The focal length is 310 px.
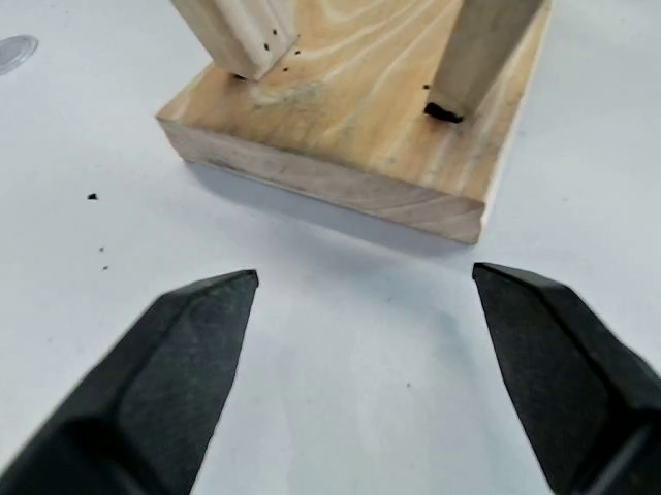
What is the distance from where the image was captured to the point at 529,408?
2.74 inches

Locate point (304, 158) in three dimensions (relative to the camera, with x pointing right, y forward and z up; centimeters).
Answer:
(-1.5, 13.2, 4.5)

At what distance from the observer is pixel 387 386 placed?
4.44 inches

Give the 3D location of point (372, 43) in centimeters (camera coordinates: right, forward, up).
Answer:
(1.7, 16.3, 11.4)

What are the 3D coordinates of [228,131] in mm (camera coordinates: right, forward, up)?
(-50, 143, 60)

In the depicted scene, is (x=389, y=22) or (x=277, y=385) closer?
(x=277, y=385)

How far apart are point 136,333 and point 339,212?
0.347ft

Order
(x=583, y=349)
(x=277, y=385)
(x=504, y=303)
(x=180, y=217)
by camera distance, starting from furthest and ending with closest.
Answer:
(x=180, y=217) → (x=277, y=385) → (x=504, y=303) → (x=583, y=349)

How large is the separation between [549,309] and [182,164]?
186 millimetres

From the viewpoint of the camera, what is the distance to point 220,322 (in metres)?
0.077

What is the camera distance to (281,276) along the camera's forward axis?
13.6 cm

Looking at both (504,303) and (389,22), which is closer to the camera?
(504,303)

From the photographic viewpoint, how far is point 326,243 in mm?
142

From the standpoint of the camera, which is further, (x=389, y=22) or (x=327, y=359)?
(x=389, y=22)

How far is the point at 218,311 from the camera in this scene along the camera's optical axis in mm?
77

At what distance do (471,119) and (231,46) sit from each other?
11.1cm

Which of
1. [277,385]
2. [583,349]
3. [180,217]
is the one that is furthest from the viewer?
[180,217]

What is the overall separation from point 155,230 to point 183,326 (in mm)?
116

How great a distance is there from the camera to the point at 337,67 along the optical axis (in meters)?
0.156

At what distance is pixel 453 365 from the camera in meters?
0.114

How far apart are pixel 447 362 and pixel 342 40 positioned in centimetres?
16.8

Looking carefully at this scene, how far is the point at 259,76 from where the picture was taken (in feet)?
0.510
